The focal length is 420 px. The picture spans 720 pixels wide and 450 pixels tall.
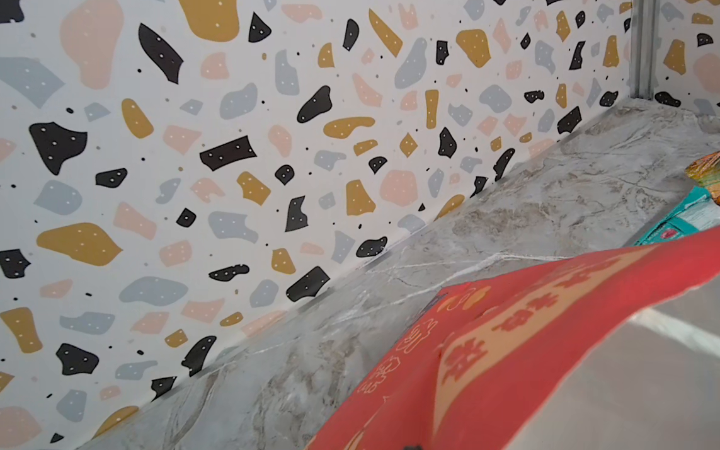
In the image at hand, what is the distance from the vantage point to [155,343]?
525mm

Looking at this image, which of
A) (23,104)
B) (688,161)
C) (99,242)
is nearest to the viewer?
(23,104)

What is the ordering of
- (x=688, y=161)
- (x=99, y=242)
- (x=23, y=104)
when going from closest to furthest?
(x=23, y=104) → (x=99, y=242) → (x=688, y=161)

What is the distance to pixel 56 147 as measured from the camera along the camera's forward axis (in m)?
0.420

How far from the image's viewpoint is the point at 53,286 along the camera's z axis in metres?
0.462

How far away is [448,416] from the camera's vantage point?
90 mm

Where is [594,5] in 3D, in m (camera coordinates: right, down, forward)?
(0.361, -0.316, 0.598)

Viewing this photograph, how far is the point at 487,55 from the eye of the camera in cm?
55.8

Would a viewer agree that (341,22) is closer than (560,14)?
Yes

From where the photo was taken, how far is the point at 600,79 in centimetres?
66.2

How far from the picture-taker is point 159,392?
549mm

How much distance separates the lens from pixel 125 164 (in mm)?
446

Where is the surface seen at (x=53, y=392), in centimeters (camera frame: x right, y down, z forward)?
(-30.9, 16.2, 49.9)

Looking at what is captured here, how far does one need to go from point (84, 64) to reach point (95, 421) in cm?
35.9

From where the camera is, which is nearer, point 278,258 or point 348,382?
point 348,382

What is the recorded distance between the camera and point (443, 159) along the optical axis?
592 millimetres

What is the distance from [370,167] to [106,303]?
312 mm

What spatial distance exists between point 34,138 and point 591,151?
64.1 centimetres

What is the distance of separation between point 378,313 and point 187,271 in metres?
0.215

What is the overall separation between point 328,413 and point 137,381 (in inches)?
9.61

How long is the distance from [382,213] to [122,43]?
0.321 metres

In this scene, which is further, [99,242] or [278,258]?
[278,258]

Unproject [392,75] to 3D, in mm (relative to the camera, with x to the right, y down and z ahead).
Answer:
(43, -168, 515)
